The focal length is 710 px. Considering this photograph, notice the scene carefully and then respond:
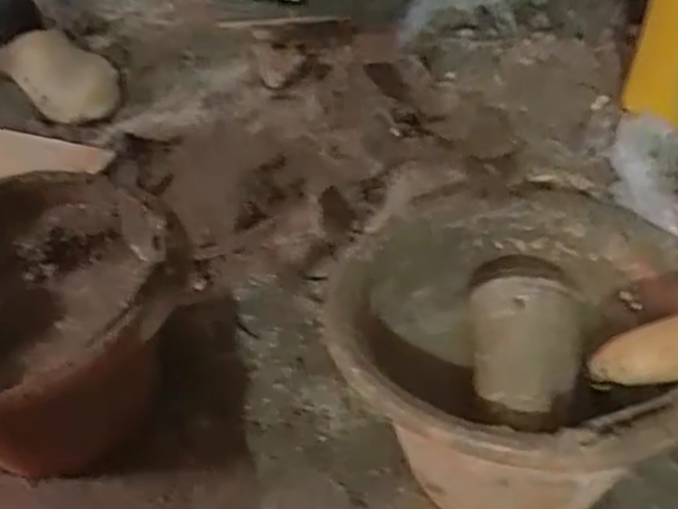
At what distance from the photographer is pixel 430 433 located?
0.391 meters

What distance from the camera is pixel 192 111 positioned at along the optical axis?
1.050 metres

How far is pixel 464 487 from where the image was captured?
1.588ft

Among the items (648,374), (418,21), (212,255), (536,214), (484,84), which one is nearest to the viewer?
(648,374)

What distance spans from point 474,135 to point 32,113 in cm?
66.6

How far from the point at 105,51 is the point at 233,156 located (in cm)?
43.4

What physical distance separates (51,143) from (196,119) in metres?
0.198

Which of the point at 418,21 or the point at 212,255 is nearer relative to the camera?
the point at 212,255

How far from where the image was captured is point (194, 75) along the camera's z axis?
1.129 metres

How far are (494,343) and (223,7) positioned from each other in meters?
1.007

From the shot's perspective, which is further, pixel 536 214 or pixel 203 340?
pixel 203 340

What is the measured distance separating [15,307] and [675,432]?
48.2 cm

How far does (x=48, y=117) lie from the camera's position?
108.0 cm

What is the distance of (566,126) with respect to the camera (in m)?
1.003

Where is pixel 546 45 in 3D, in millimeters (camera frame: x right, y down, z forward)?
(312, -315, 1065)

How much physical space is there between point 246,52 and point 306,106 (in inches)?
11.87

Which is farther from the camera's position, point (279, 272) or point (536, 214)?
point (279, 272)

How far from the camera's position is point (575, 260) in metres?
0.545

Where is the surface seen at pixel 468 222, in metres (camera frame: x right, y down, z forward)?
(0.102, -0.026, 0.562)

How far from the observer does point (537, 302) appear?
45.1cm

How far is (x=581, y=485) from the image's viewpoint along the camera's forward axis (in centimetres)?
44.9

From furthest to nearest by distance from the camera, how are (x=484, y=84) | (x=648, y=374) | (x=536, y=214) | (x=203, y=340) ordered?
(x=484, y=84) → (x=203, y=340) → (x=536, y=214) → (x=648, y=374)

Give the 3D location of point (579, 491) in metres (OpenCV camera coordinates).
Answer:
(0.155, 0.152, 0.457)
